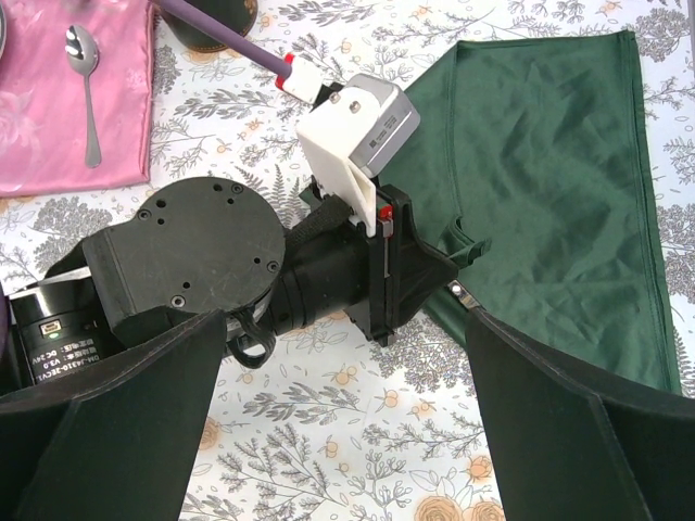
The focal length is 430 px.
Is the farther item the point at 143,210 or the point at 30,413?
the point at 143,210

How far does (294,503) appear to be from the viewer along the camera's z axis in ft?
1.223

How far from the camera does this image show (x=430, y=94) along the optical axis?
16.91 inches

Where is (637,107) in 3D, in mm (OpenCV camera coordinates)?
(277, -150, 402)

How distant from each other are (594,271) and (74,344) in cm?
39.3

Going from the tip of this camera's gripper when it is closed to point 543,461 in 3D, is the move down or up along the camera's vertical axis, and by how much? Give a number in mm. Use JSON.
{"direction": "down", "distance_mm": 23}

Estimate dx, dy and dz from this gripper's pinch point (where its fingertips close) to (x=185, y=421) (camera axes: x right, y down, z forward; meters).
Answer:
(-0.043, 0.023, -0.035)

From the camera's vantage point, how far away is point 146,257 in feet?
0.499

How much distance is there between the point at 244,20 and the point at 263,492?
0.476 meters

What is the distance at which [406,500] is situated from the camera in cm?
36.3

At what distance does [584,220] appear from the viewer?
0.388 m

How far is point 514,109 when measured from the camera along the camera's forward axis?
0.416 m

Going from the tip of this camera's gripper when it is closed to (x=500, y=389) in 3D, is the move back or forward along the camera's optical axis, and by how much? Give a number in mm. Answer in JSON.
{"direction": "back", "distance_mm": 33}

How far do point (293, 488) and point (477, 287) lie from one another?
24.4 cm

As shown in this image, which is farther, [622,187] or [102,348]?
[622,187]

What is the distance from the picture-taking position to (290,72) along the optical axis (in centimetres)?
21.2

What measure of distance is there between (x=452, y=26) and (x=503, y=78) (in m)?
0.082

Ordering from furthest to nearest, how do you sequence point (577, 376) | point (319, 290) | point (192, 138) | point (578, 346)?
point (192, 138)
point (578, 346)
point (319, 290)
point (577, 376)

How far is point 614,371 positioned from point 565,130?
0.739 ft

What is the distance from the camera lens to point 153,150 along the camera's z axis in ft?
1.498

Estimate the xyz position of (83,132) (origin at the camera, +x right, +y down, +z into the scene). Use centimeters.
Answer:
(-29.4, -14.7, 46.8)

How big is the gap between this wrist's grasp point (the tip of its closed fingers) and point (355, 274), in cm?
10.1

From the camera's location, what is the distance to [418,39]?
1.463ft

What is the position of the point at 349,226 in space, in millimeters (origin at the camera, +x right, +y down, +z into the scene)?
(1, -22, 244)

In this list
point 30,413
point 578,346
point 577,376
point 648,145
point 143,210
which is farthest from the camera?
point 648,145

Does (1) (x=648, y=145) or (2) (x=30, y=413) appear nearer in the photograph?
(2) (x=30, y=413)

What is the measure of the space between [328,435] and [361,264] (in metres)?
0.204
